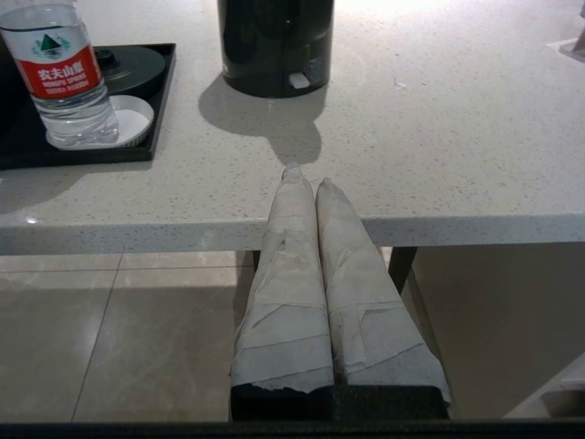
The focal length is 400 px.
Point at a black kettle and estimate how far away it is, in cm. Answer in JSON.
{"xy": [275, 42], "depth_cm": 41.1}
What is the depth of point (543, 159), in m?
0.396
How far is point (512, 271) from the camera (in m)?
0.765
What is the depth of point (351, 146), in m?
0.403
